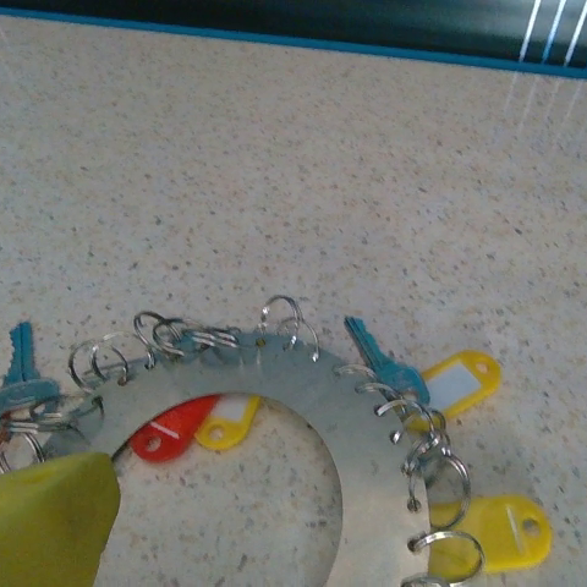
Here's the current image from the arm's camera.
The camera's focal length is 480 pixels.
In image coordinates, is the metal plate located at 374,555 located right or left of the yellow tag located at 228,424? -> Right
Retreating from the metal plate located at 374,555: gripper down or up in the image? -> Up
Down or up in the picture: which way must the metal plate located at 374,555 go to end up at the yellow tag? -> Up
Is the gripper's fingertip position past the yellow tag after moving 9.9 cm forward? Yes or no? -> Yes
